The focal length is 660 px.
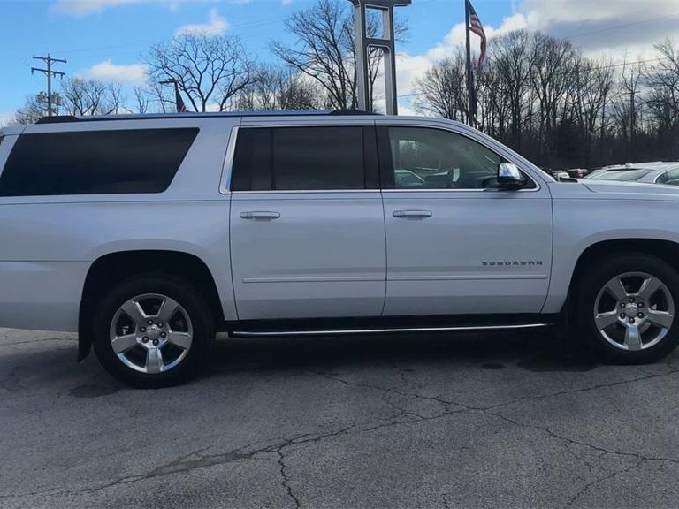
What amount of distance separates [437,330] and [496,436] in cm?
122

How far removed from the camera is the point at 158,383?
5001mm

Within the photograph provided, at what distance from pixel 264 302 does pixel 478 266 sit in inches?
64.2

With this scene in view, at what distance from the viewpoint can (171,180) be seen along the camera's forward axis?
496 centimetres

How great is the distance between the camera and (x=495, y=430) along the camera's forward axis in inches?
158

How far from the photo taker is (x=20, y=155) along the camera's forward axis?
4.99 m

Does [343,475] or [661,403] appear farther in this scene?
[661,403]

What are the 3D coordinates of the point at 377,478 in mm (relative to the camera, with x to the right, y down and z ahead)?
(195, 1161, 3438)

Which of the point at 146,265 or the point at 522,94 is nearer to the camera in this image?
the point at 146,265

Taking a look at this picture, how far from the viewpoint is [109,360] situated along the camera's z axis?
4969mm

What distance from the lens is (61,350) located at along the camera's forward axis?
6.47 metres

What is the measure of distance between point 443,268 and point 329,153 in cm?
124

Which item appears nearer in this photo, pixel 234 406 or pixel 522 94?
pixel 234 406

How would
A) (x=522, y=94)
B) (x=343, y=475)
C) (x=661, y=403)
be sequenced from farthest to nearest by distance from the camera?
(x=522, y=94) → (x=661, y=403) → (x=343, y=475)

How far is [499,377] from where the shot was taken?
5.05m

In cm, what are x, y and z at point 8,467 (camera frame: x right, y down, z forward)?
(-185, 119, 375)

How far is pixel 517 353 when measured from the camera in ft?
18.7

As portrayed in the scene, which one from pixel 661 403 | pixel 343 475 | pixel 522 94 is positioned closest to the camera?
pixel 343 475

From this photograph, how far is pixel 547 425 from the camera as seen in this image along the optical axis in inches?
160

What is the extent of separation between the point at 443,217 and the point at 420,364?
1.29 meters

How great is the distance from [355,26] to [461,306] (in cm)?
1038

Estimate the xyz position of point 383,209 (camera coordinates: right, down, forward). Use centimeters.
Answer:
(33, -33, 494)

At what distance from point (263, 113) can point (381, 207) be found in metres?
1.27
